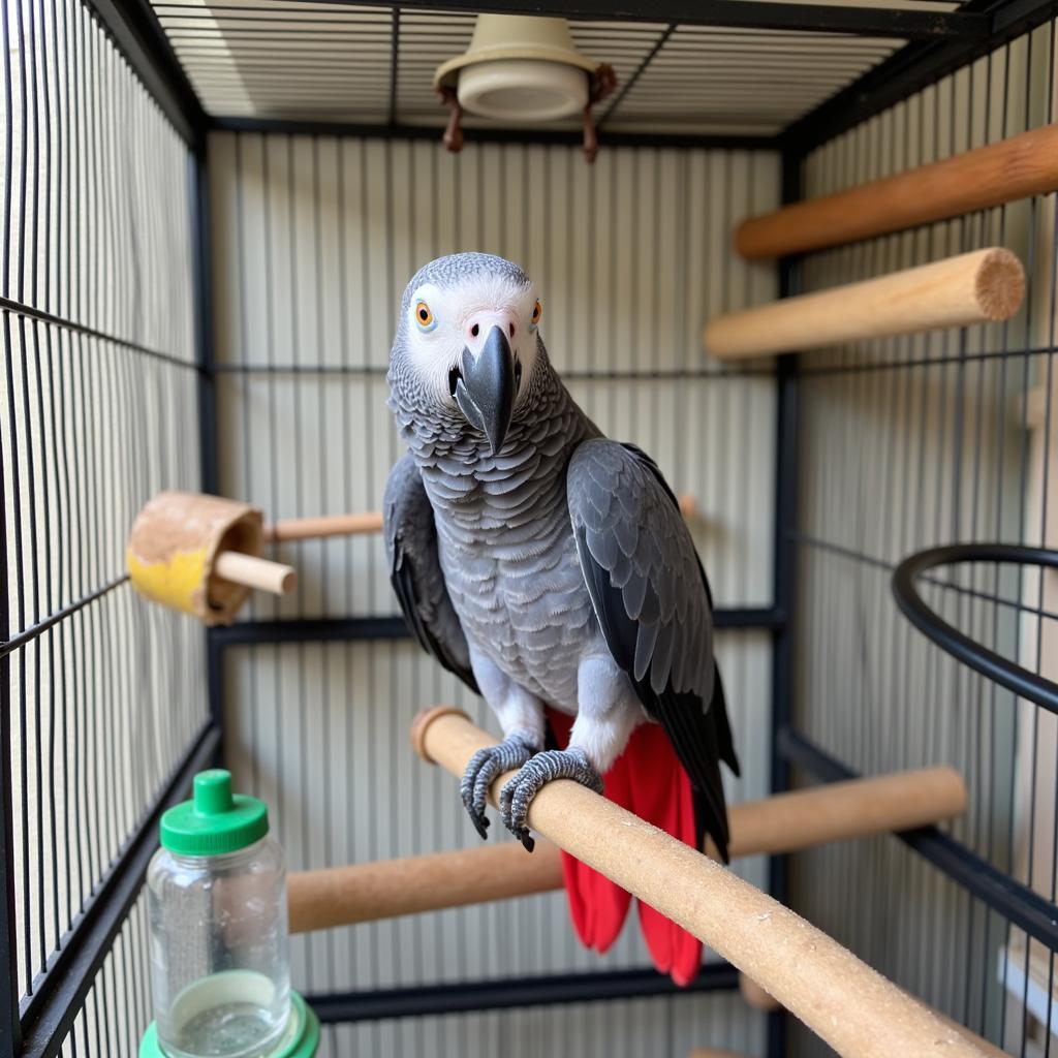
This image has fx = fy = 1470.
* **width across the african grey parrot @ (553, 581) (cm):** 11
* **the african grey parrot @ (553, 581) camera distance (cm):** 58
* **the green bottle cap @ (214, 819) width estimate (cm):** 4
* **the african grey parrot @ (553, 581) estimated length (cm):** 30
